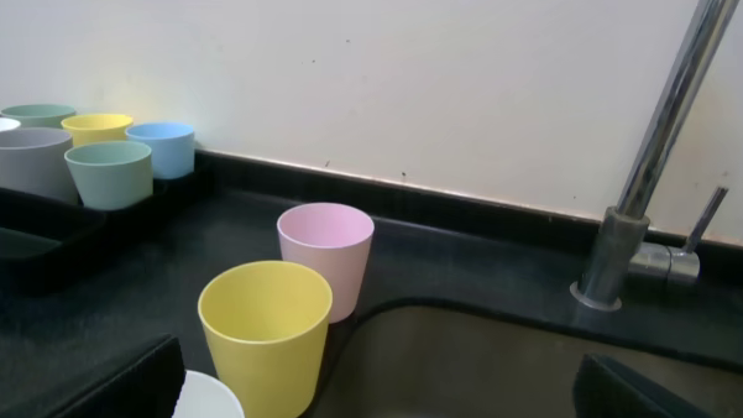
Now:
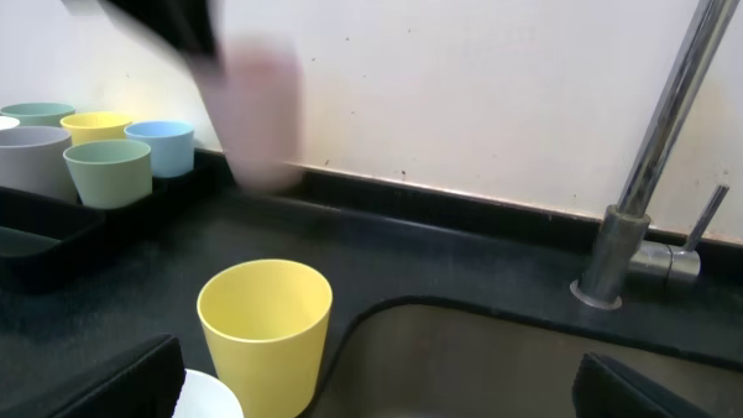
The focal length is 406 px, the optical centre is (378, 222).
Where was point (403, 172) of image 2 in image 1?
[403, 174]
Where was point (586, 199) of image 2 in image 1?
[586, 201]
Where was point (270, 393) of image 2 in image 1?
[270, 395]
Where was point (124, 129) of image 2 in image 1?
[125, 130]
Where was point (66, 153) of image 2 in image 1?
[67, 155]
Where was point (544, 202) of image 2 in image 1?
[544, 203]
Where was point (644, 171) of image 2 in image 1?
[643, 173]
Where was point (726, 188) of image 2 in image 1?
[725, 190]
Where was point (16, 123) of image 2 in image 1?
[17, 124]
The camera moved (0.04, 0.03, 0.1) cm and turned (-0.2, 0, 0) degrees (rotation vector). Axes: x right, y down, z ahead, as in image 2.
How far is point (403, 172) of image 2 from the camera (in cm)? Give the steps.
Match in image 1: (403, 174)
Lens distortion: small
Without the rotation = (403, 174) rotated by (0.2, 0, 0) degrees = (403, 173)
Shift in y = 173 - 172 = 1 px, too small to triangulate
Depth ≈ 50.9 cm
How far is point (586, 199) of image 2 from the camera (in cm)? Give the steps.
Match in image 1: (586, 201)
Lens distortion: small
Without the rotation = (586, 201) rotated by (0.2, 0, 0) degrees = (586, 200)
Shift in y = 200 - 199 = 1 px, too small to triangulate
Depth ≈ 47.5 cm
